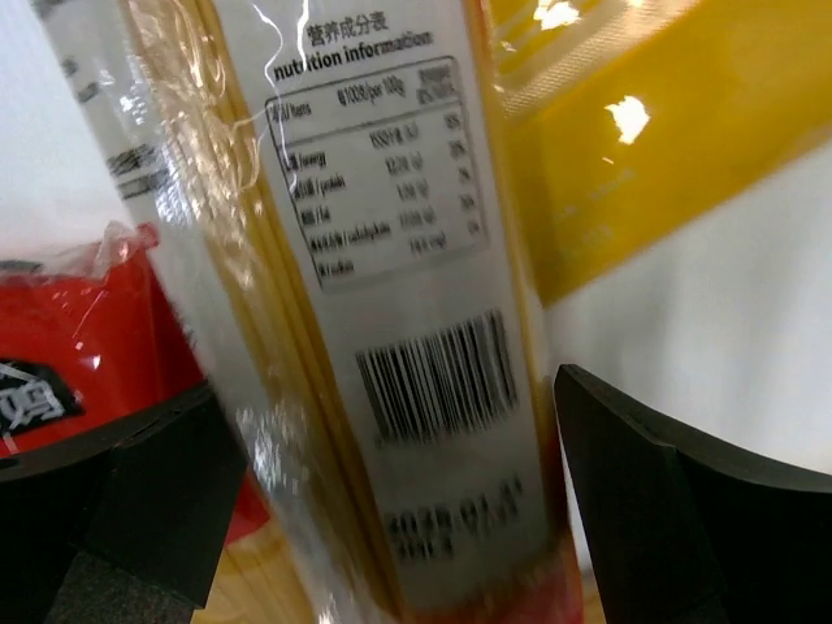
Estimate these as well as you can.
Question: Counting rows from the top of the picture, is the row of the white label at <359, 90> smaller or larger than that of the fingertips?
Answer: Smaller

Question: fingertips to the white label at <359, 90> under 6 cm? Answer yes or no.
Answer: No

